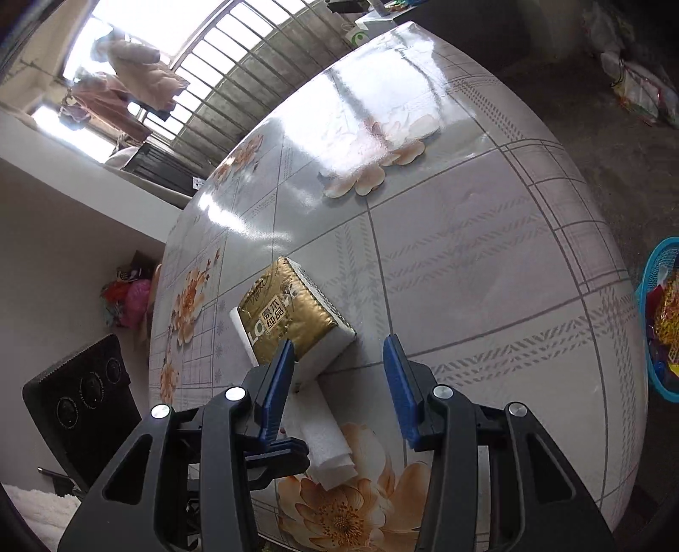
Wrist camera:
Work out how far the point at (183, 272) is from the camera's viewpoint. I need it in metres. Answer in JSON.
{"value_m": 0.390}

Which is farther from the spot the photo was taken from, the point at (355, 497) or the point at (123, 296)? Answer in JSON.
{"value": "point at (123, 296)"}

Does the point at (158, 196) appear closer to the camera than the point at (233, 240) in this picture? Answer in JSON.
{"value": false}

How far apart are the point at (360, 360) and the point at (474, 160) in real space, point to point (metres)? Answer in JSON.
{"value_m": 0.139}

